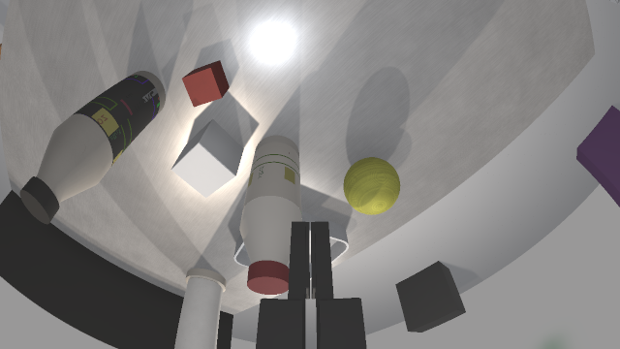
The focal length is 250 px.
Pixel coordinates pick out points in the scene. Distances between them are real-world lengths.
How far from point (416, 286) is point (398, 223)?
259.8 centimetres

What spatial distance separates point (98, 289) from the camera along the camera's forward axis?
39.0 cm

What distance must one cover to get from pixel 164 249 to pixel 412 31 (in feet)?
1.695

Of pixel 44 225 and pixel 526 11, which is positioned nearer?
pixel 526 11

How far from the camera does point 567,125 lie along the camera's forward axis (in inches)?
52.40

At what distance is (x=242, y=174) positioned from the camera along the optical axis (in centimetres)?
29.9

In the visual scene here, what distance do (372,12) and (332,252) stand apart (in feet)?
1.130

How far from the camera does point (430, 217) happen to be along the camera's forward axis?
187.8 centimetres

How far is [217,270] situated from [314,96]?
393 millimetres

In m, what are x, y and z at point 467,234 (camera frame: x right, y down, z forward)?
(1.625, 0.615, 2.124)

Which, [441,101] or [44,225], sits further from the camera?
[44,225]

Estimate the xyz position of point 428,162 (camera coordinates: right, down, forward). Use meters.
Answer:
(0.160, -0.016, 0.304)

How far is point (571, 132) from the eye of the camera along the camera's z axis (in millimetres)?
1377

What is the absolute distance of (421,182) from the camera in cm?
32.7

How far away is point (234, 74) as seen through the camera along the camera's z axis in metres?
0.221

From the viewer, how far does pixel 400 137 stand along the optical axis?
278 millimetres

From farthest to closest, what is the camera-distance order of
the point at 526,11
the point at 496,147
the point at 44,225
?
1. the point at 44,225
2. the point at 496,147
3. the point at 526,11
